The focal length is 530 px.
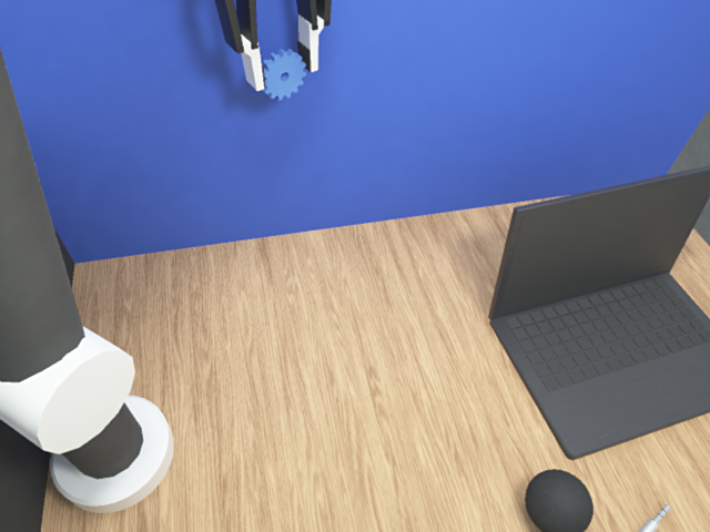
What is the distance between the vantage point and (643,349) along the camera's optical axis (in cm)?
69.9

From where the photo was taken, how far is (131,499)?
547mm

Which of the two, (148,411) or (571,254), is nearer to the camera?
(148,411)

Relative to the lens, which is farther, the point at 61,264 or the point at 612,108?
the point at 612,108

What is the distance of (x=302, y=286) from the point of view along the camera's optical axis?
29.80 inches

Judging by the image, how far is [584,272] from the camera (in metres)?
0.716

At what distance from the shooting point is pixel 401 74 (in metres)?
0.649

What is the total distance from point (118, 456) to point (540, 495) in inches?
16.76

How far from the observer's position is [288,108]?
2.128 feet

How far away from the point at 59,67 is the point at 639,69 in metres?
0.726

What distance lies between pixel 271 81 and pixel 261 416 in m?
0.383

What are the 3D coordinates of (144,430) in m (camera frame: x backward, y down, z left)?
(-0.579, 0.181, 0.230)

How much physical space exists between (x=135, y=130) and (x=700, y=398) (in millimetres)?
764

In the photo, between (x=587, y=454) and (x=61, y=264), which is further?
(x=587, y=454)

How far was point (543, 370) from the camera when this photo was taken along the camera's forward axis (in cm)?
67.2

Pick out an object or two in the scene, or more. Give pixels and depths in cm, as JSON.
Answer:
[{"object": "ball", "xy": [558, 502], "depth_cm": 52.2}, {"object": "gear", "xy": [291, 77], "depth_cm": 56.9}, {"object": "laptop", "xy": [606, 310], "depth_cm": 73.7}, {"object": "plug", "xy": [655, 521], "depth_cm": 56.6}]

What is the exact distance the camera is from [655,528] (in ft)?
1.836

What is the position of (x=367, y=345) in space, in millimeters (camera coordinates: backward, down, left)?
(-700, 105, -17)
